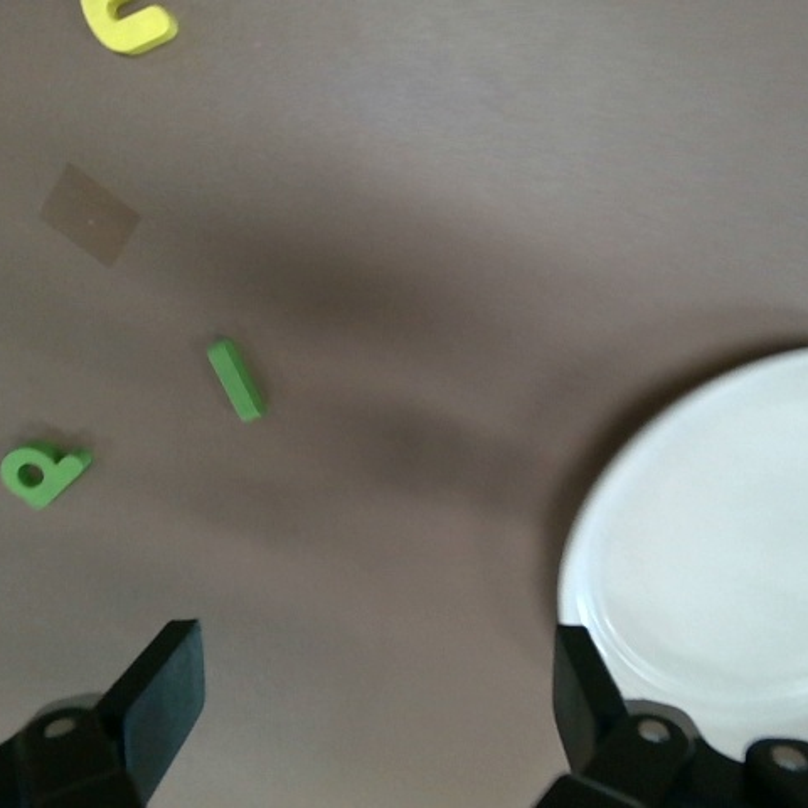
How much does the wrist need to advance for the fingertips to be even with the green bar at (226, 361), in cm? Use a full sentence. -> The approach-axis offset between the TCP and the green bar at (226, 361) is 9.2cm.
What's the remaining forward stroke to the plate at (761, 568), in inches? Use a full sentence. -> Along the tool axis, the plate at (761, 568) sits beyond the tool tip by 4.4in.
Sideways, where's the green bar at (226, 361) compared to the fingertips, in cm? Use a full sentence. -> For the fingers to line up with the green bar at (226, 361), the hand should shift 6.4cm to the left.
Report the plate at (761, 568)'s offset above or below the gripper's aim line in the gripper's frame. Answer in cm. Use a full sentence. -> The gripper's vertical error to the plate at (761, 568), expressed in its own frame, is 2.4cm down.
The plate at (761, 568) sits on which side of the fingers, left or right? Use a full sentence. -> The lateral correction needed for the plate at (761, 568) is to the right.
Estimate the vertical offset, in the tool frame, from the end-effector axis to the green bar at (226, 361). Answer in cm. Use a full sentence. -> For the arm to point straight at the green bar at (226, 361), its up/down shift in gripper coordinates is 6.7cm up.
